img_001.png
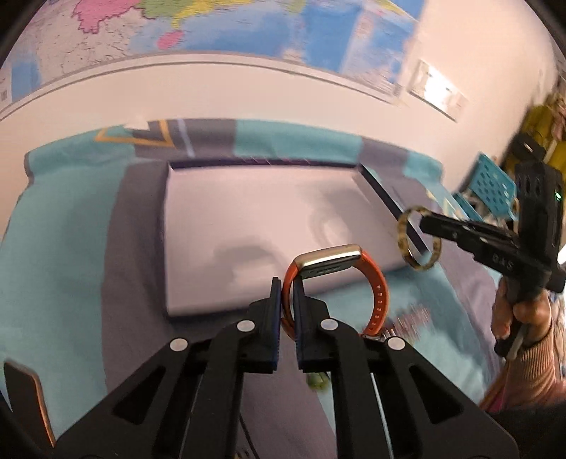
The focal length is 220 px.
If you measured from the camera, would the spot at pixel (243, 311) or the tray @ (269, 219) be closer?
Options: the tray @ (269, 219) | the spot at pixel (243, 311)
the spot at pixel (243, 311)
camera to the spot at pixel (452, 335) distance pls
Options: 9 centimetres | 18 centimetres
18 centimetres
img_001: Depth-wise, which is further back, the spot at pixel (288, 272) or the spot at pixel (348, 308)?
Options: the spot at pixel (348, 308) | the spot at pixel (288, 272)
the spot at pixel (348, 308)
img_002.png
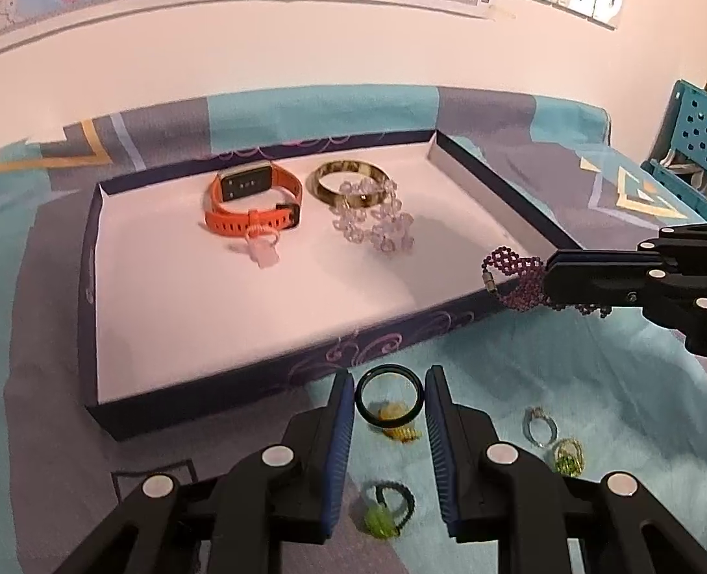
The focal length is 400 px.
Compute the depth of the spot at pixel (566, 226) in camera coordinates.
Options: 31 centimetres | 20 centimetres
31 centimetres
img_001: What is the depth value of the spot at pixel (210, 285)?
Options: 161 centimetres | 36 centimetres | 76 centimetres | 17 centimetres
17 centimetres
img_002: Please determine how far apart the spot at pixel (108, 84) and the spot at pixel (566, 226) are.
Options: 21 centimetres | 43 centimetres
43 centimetres
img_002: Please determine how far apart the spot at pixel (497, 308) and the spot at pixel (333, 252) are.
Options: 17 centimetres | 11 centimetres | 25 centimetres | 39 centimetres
11 centimetres
